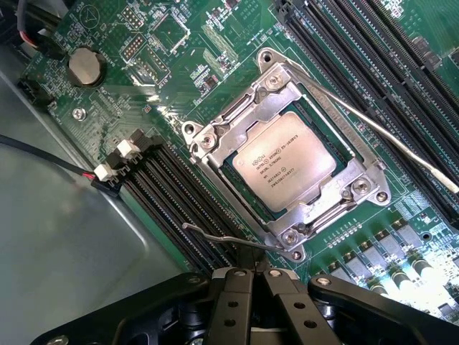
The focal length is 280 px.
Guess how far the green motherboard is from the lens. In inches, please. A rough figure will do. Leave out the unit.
6
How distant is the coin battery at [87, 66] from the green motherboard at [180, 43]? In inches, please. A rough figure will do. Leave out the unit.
2
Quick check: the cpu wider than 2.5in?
no
